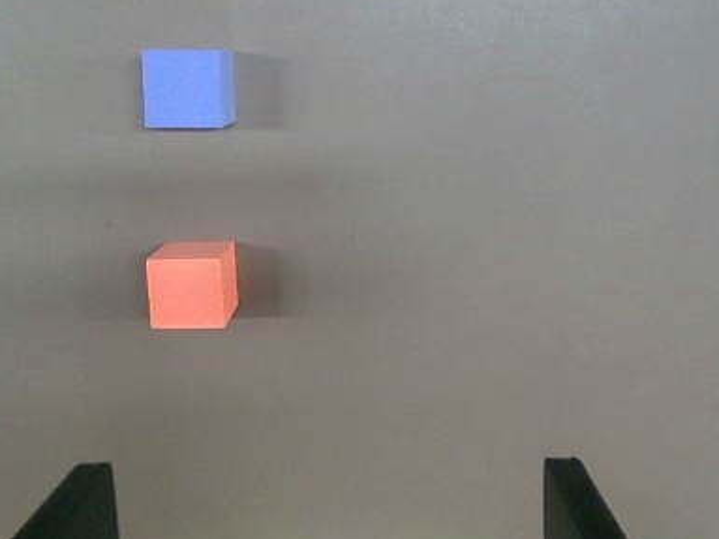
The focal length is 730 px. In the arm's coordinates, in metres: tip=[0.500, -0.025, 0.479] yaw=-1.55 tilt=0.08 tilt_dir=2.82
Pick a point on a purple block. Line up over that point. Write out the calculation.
Purple block: at (184, 91)
Going straight down, the gripper lands at: (375, 171)
Gap right in the picture ≈ -0.145 m
Gap up in the picture ≈ 0.073 m
Picture right, in the arm's axes = (cos(yaw), sin(yaw)) = (cos(-1.55), sin(-1.55)) = (0.021, -1.000)
Picture up, in the arm's axes = (-sin(yaw), cos(yaw)) = (1.000, 0.021)
Move = gap right × picture right + gap up × picture up = -0.145 × (0.021, -1.000) + 0.073 × (1.000, 0.021) = (0.070, 0.147) m
Target = tip + move = (0.500, -0.025) + (0.070, 0.147) = (0.570, 0.122) m
Length of the move = √(0.070² + 0.147²) = 0.163 m
Lined up to begin with (within 0.02 m)? 0.163 ≥ 0.02, so no
